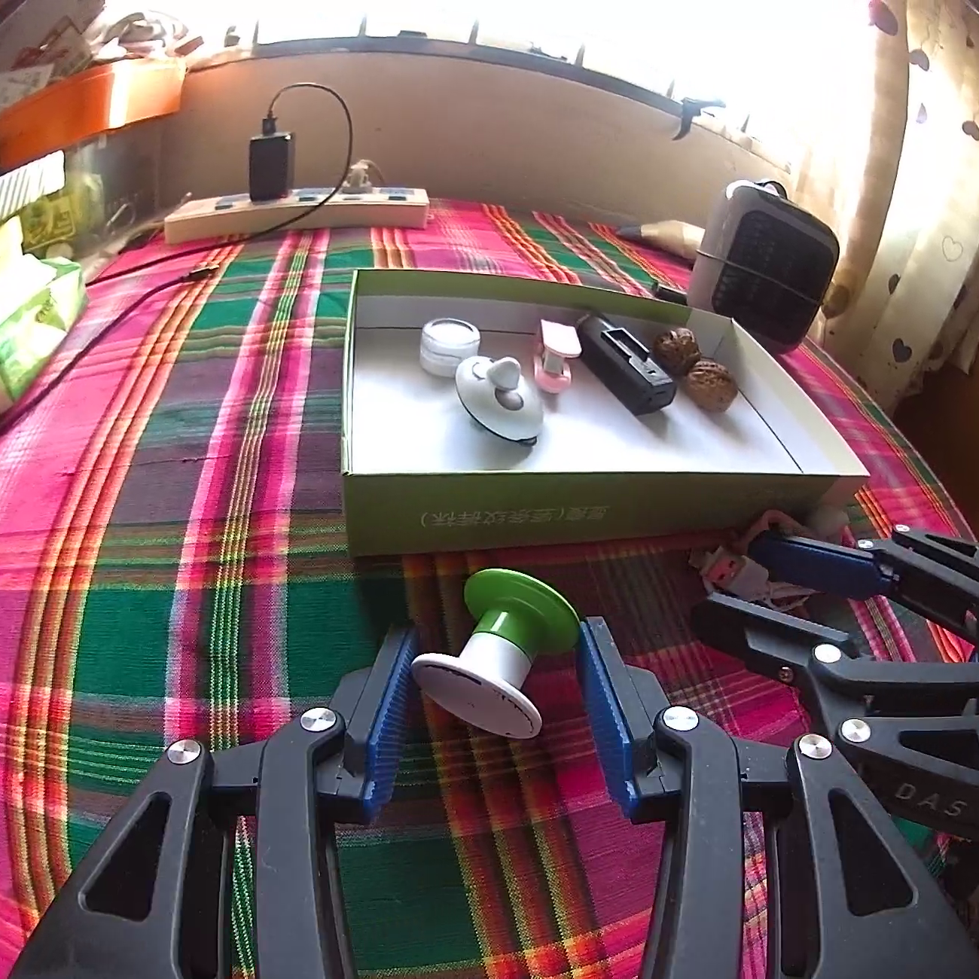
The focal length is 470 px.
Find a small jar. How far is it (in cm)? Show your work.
Position in the image: (448, 341)
Edge pixels: (420, 345), (478, 350)
Size in the image = √((478 - 420)² + (350 - 345)²) = 58 px
Actual size ≈ 2.6 cm
Distance from the camera = focal length × actual size / size in the image = 470 × 2.6 / 58 = 21.1 cm
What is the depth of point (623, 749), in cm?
7.2
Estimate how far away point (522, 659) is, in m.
0.11
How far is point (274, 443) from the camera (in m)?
0.16
